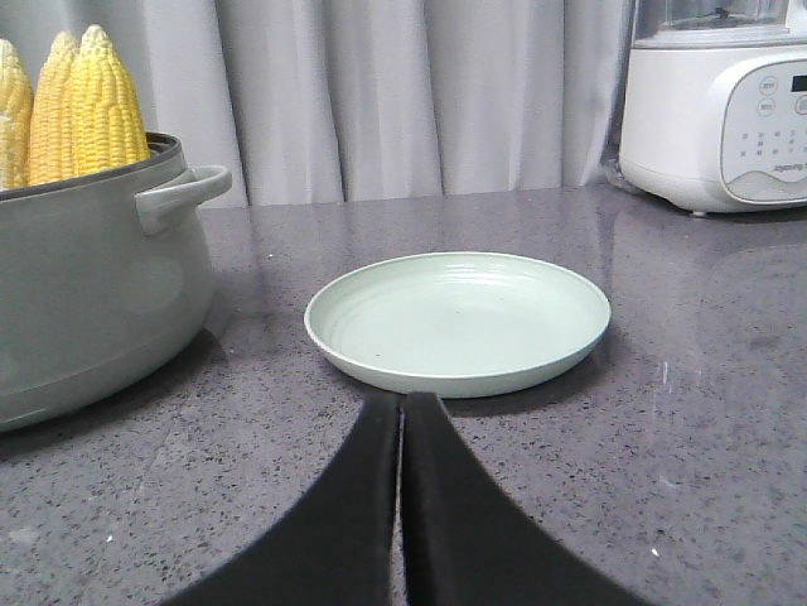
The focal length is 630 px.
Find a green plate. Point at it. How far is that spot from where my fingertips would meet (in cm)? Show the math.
Where the fingertips would meet: pixel (401, 443), depth ≈ 12.0 cm
Green plate: pixel (458, 317), depth ≈ 44.4 cm
Forward = object depth − fingertip depth = 44.4 − 12.0 = 32.4 cm
Right of the fingertips ≈ 4.0 cm
Down from the fingertips ≈ -0.7 cm
Total distance = √(forward² + right² + down²) = √(32.4² + 4.0² + (-0.7)²) = 32.7 cm
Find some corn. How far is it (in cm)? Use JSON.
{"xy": [77, 95], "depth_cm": 41.4}
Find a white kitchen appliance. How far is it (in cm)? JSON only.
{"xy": [719, 107], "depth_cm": 58.3}
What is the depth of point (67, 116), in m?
0.435
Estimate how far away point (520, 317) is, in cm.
43.6
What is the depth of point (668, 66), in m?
0.627
